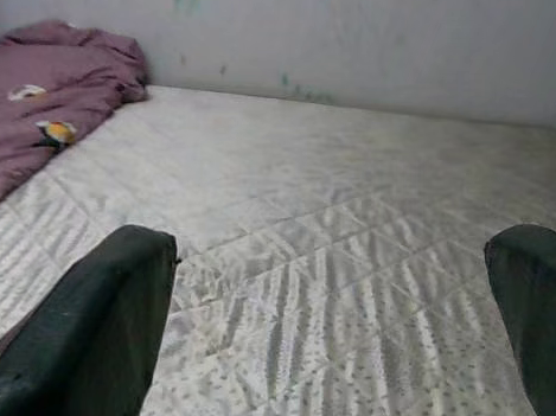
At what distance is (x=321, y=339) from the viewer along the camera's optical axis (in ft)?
1.977

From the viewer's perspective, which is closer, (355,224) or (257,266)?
(257,266)

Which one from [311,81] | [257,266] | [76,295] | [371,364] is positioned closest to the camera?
[76,295]

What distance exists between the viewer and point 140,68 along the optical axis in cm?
133.7

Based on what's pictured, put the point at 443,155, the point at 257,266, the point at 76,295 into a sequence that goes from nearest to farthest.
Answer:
the point at 76,295 → the point at 257,266 → the point at 443,155

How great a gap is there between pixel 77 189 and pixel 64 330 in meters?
0.880

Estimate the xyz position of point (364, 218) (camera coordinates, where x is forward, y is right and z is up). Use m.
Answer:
(0.860, 0.156, -0.019)

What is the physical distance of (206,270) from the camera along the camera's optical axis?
70.5 cm

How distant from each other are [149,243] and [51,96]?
119.1 centimetres

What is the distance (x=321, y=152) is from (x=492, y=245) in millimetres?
996

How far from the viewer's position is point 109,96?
1.192 meters

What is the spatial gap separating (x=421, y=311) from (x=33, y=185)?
2.271ft

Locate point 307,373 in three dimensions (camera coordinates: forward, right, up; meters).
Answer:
(0.556, 0.035, -0.192)

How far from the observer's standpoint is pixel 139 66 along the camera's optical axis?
1.332 meters

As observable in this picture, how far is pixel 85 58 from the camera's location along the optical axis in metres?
1.264

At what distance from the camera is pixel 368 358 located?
1.911 ft

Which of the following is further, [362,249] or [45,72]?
[45,72]

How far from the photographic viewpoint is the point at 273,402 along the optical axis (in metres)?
0.520

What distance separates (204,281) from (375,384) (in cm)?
27.2

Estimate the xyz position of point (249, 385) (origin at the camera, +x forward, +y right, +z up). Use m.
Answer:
(0.538, -0.031, -0.198)

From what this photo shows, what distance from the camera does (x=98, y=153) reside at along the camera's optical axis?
39.51 inches

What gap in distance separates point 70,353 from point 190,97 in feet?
4.314
